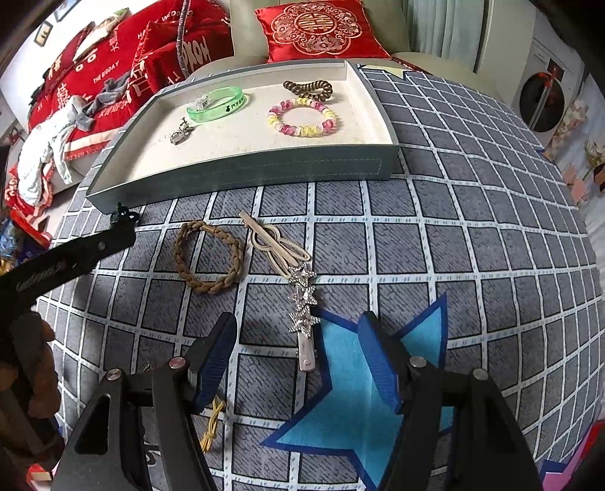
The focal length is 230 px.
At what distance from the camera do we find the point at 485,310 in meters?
0.116

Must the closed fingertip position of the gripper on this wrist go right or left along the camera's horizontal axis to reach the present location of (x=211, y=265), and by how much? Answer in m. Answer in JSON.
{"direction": "left", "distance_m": 0.058}

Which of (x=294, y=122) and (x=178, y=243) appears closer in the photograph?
(x=178, y=243)

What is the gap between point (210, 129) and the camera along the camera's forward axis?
21.7cm

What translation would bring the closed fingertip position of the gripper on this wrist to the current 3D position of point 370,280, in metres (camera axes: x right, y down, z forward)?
(0.044, -0.023, 0.006)

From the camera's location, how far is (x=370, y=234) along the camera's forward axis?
14.8 cm

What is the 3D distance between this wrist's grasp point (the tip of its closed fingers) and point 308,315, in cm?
0.7

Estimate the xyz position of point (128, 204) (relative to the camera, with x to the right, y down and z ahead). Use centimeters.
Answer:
(-16.4, -5.2, 18.0)

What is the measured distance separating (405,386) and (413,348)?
5.7 centimetres

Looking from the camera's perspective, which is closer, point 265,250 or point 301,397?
point 301,397

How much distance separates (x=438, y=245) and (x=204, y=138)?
0.241 metres

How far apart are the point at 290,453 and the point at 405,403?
0.265 feet

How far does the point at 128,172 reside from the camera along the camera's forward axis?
212 mm

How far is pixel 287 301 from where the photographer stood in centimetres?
13.5

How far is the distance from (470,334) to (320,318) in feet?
0.326

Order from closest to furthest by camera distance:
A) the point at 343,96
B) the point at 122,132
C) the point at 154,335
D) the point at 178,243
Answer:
the point at 154,335 < the point at 178,243 < the point at 343,96 < the point at 122,132

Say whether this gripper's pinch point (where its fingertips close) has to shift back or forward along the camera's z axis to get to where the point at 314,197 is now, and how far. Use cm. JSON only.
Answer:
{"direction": "forward", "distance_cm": 3.5}

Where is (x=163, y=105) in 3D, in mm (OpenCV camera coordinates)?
(-209, -239, 262)

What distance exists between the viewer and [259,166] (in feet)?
0.504

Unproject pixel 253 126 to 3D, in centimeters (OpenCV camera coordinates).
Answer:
(-4.3, -13.4, 20.8)

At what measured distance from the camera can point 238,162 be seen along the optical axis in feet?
0.488

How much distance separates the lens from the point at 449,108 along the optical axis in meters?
0.219

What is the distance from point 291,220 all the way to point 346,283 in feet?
0.186

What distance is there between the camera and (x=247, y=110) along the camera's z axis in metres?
0.227

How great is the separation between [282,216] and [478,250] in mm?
149

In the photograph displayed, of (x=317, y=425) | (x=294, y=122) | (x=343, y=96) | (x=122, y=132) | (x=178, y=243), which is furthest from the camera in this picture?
(x=122, y=132)

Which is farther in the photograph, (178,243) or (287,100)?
(287,100)
